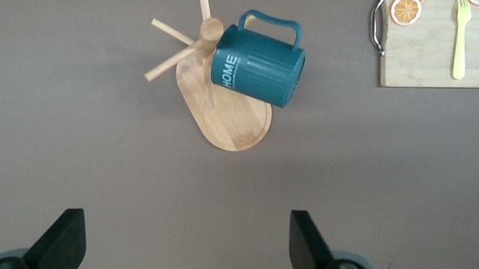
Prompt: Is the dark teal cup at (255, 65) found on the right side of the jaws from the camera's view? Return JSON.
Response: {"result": true}

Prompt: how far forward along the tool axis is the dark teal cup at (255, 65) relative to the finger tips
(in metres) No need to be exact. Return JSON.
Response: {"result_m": 0.25}

